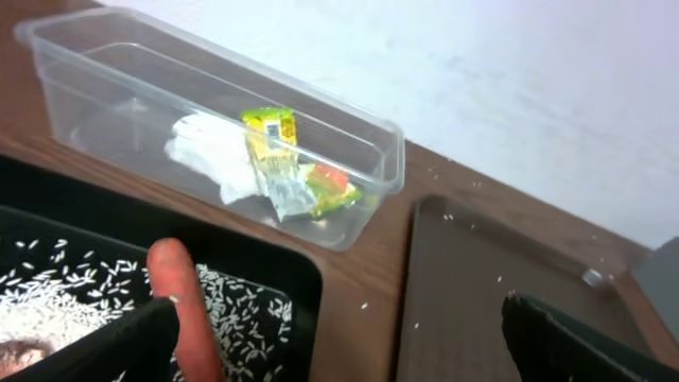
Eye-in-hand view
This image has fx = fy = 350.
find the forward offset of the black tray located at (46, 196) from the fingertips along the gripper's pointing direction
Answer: 14.5 centimetres.
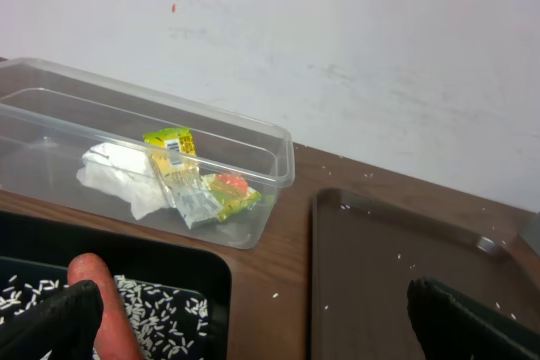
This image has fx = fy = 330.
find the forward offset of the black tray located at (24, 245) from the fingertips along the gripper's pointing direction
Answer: 13.6 centimetres.
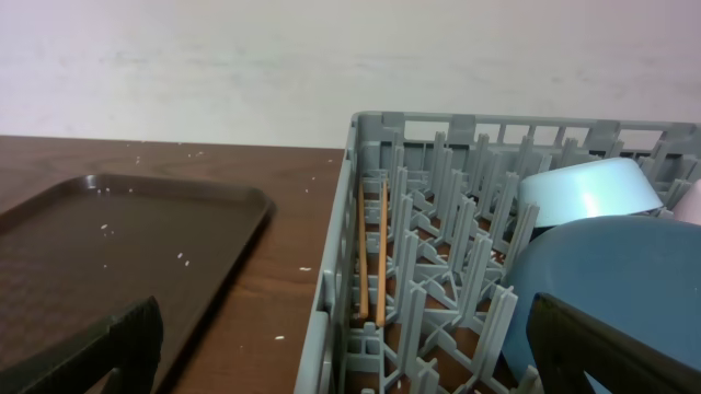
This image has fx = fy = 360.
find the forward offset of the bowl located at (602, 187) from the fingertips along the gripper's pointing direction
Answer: 20.2 centimetres.
